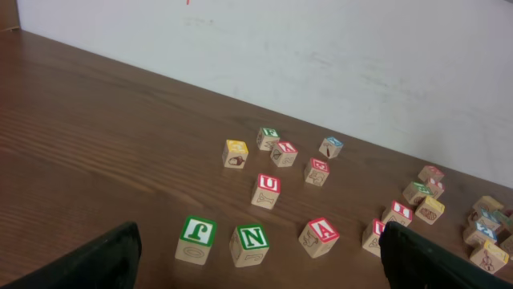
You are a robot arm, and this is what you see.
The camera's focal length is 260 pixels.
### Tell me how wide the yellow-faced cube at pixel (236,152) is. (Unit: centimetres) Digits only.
3.6

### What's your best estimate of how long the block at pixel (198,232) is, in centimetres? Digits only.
4.2

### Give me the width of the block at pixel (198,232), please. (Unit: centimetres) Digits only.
3.0

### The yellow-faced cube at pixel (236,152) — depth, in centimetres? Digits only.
38.4

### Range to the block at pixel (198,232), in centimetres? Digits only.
25.0

